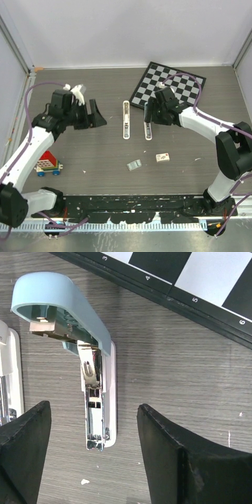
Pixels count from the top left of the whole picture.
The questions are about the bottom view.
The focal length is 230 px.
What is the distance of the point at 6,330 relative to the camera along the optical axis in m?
0.195

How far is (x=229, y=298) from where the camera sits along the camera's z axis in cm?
16.4

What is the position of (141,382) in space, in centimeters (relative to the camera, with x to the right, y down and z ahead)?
(1.3, 0.4, 20.9)

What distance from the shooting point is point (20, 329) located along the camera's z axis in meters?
0.214

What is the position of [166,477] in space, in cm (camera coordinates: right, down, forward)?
(1.6, 4.0, 9.2)

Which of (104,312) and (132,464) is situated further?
(132,464)

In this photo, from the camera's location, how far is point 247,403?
0.200 meters

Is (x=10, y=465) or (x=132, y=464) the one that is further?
(x=132, y=464)

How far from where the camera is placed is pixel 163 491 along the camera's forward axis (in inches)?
3.75

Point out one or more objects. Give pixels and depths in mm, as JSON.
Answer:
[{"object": "chessboard", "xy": [240, 299], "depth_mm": 164}, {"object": "light-blue-lidded stapler", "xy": [91, 351], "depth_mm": 163}]

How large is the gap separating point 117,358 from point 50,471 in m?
0.154

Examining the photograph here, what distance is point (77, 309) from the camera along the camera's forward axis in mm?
105

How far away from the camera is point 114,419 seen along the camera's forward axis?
0.703 feet

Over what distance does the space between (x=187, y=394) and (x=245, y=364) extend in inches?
1.99

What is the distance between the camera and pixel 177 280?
166mm

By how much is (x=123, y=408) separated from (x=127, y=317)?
0.276 ft

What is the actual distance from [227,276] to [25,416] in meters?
0.156

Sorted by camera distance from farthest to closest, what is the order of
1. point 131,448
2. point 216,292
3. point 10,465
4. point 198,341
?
point 131,448 → point 198,341 → point 216,292 → point 10,465
